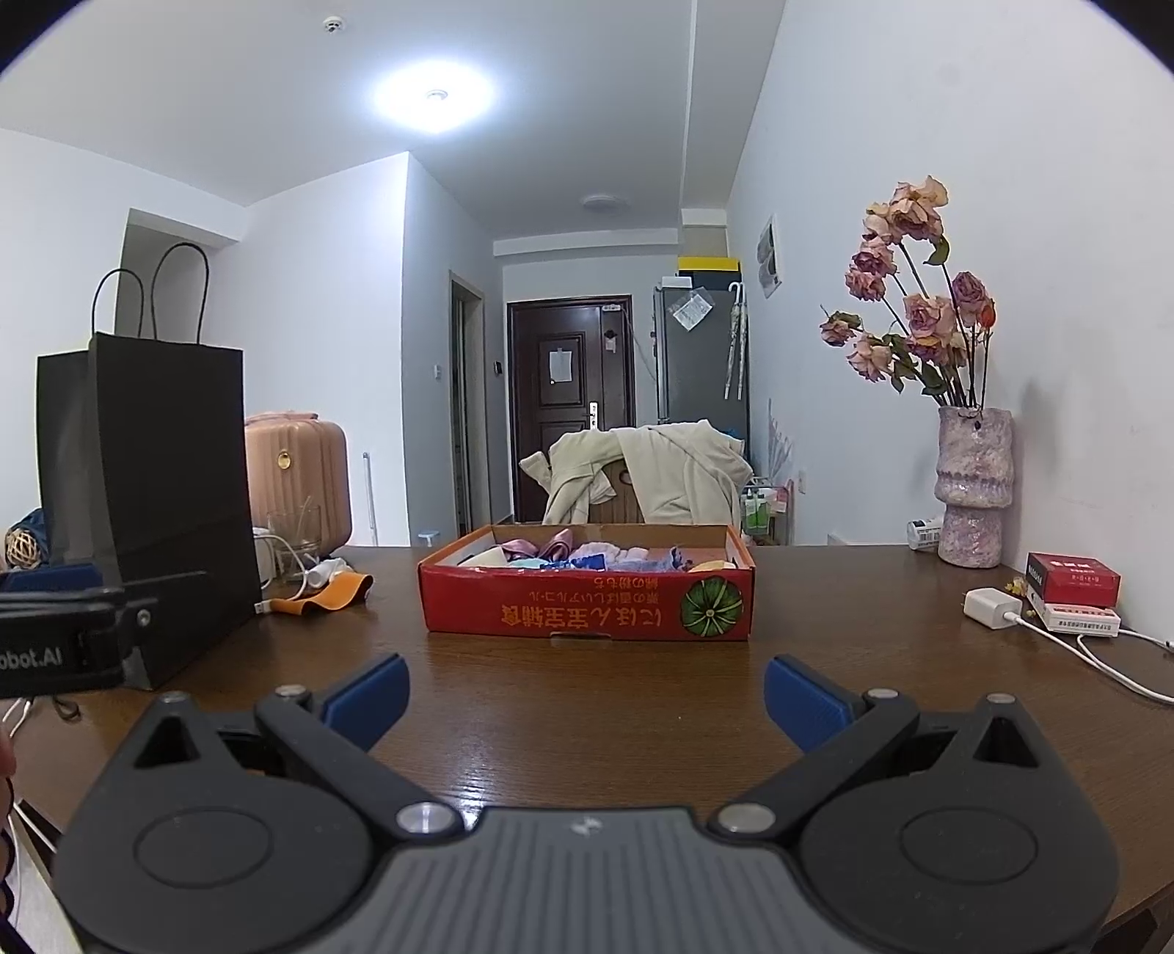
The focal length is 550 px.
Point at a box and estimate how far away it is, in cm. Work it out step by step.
Location: (499, 601)
Opposite edges: (419, 577), (753, 584)
Size in pixels = sqrt((753 - 419)^2 + (584 - 577)^2) = 334 px
True size: about 31.9 cm
Depth = focal length * true size / size in pixels = 550 * 31.9 / 334 = 52.5 cm
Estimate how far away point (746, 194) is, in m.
2.560
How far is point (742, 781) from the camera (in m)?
0.286
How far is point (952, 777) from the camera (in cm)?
5.5
